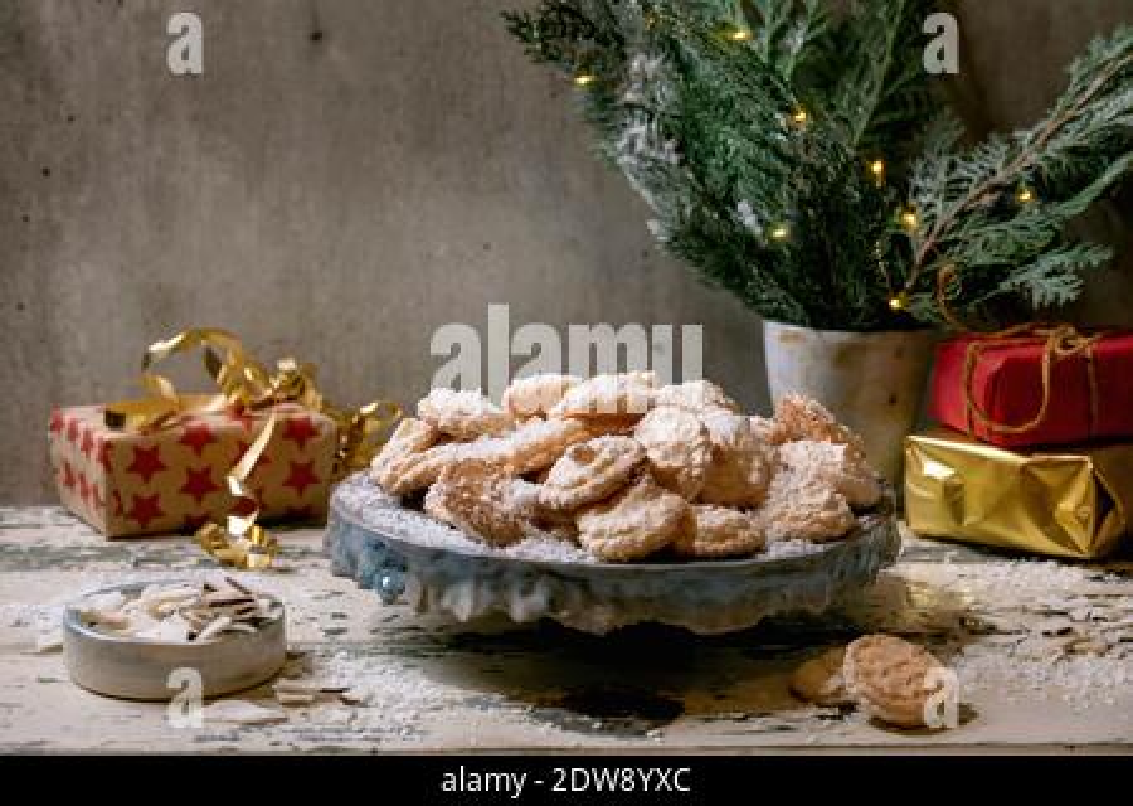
How long is the cookie pile @ (628, 469) at its longest point?
a) 22.6 cm
b) 10.7 cm
c) 47.6 cm
d) 100.2 cm
a
i wonder if the gold curled ribbon @ (248, 396) is wider than 8.3 cm
a) No
b) Yes
b
how big is the ceramic cake stand @ (582, 580) lengthwise
a) 23.2 cm
b) 11.6 cm
c) 5.8 cm
a
What's the end-to-end length of the white ceramic bowl @ (167, 658)?
a) 9.6 cm
b) 3.1 cm
c) 5.5 cm
d) 1.8 cm
a
depth from camera for the cookie pile @ (628, 469)
a) 237.6 cm
b) 110.1 cm
b
As seen in the photo, which lies farther from the camera: the ceramic cake stand @ (582, 580) or the gold curled ribbon @ (248, 396)?
a) the ceramic cake stand
b) the gold curled ribbon
b
